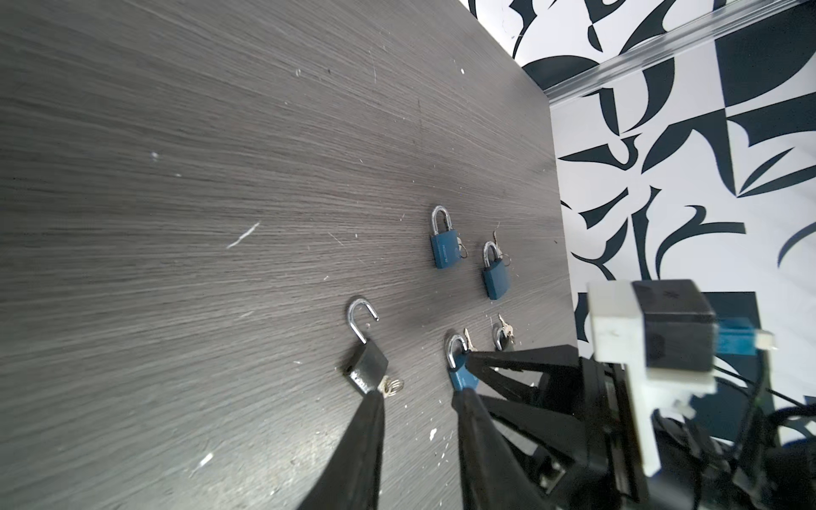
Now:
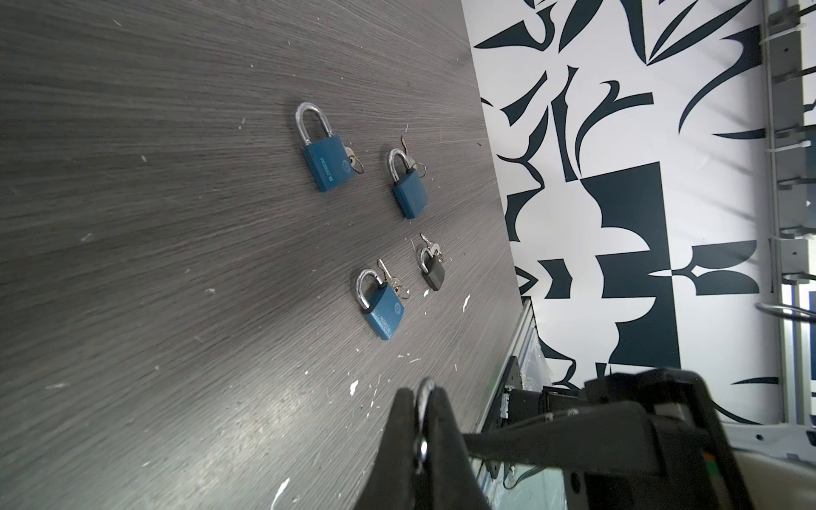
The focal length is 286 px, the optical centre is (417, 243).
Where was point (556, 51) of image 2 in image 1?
[639, 172]
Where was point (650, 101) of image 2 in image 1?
[742, 230]
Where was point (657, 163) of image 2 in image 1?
[752, 293]
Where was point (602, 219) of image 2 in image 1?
hidden
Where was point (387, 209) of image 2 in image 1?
[477, 288]
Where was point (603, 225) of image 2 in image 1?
hidden
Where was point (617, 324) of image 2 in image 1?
hidden
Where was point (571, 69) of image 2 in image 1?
[654, 189]
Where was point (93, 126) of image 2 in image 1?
[341, 216]
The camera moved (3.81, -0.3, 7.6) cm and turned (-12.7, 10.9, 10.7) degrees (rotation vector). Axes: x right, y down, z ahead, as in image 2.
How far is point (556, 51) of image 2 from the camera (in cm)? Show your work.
In image 1: (639, 172)
Lens distortion: small, but non-square pixels can throw off triangulation
Estimated depth ≈ 57.8 cm
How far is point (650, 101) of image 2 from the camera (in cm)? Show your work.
In image 1: (742, 230)
Lens distortion: small, but non-square pixels can throw off triangulation
Estimated depth ≈ 52.9 cm
